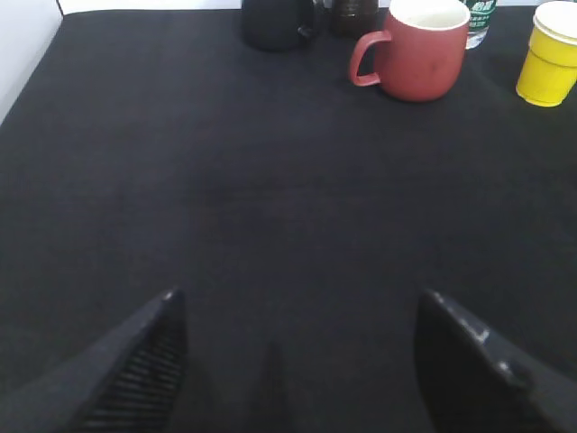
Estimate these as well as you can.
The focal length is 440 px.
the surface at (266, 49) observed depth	21.1 in
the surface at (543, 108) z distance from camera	18.2 in
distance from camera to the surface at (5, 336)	11.5 in
